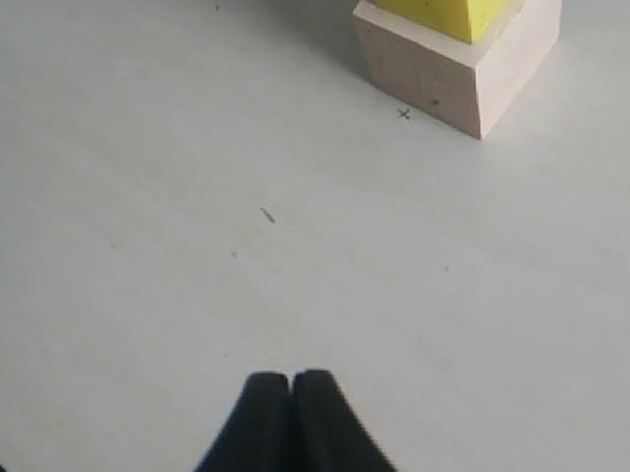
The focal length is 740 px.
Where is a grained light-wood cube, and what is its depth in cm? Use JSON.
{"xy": [463, 83], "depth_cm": 40.1}
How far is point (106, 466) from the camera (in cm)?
44.0
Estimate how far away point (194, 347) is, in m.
0.452
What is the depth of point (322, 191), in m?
0.466
